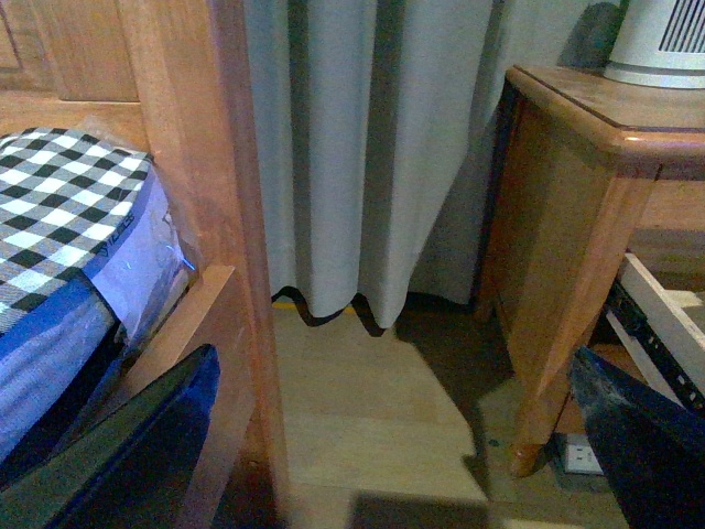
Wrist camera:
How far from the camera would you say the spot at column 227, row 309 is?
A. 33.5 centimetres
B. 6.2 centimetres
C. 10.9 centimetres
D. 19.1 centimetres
A
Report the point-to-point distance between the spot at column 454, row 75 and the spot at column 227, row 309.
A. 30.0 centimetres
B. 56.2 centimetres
B
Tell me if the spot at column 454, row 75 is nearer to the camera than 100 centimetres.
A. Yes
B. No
A
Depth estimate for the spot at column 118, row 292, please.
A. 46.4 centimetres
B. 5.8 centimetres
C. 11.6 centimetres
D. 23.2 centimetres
D
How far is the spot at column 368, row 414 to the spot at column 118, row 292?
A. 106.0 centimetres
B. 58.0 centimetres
B
